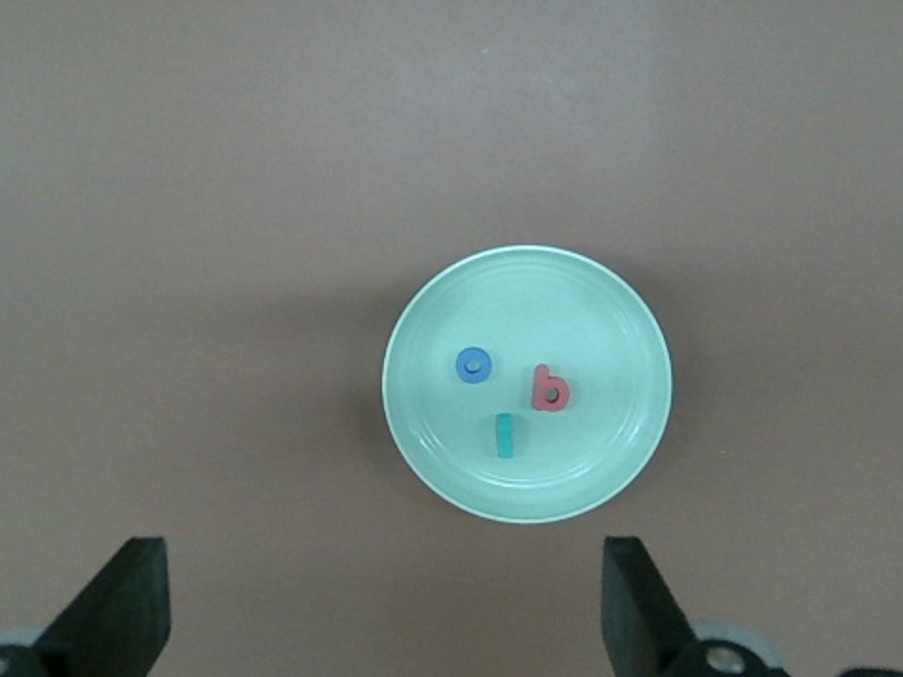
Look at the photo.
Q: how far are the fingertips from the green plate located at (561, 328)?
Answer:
Around 36.5 cm
